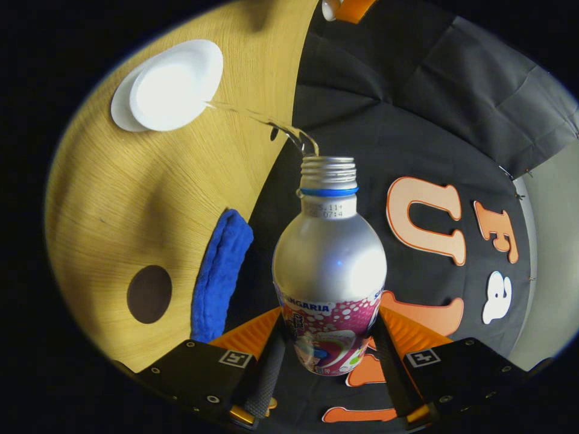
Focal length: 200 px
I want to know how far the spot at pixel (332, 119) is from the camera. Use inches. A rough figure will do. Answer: 22 inches.
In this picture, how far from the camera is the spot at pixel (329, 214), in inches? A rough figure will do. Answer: 3 inches.
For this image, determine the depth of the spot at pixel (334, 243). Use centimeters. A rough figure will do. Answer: 8 centimeters.
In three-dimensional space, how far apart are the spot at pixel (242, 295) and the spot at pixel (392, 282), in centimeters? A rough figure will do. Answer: 37 centimeters.
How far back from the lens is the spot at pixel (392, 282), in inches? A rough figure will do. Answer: 15 inches.
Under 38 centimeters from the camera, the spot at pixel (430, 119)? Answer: No.
